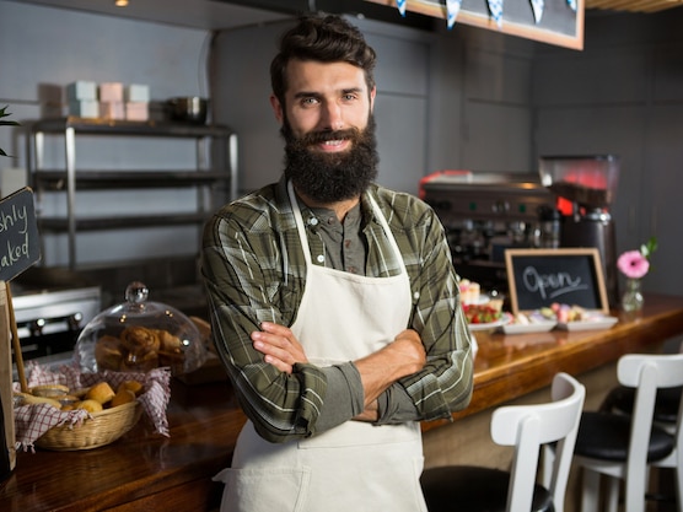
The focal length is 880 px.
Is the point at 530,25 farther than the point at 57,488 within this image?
Yes

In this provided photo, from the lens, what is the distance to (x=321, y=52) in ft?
6.02

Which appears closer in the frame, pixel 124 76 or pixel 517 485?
pixel 517 485

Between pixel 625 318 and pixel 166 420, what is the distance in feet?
7.13

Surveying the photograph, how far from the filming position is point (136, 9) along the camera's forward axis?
531cm

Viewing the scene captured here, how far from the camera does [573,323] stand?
129 inches

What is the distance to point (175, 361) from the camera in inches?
92.2

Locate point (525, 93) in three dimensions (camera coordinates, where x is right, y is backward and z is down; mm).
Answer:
(1502, -7224, -1326)

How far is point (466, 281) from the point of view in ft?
11.1

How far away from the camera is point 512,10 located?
2.99 meters

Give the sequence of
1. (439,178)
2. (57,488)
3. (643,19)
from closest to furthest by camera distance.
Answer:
1. (57,488)
2. (439,178)
3. (643,19)

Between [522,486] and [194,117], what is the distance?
4.08m

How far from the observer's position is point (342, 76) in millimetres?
1848

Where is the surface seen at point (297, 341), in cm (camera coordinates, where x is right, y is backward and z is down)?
(-9, -184, 18)

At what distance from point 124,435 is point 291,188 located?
69 centimetres

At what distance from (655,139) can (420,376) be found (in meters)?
5.17

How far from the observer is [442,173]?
16.5 feet

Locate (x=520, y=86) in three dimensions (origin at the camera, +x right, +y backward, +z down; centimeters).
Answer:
(145, -716, -137)

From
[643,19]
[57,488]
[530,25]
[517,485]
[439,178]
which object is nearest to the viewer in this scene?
[57,488]

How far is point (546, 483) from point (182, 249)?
379 cm

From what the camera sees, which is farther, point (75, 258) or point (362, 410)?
point (75, 258)

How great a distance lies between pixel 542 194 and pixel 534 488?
2089 mm

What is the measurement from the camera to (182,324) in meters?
2.40
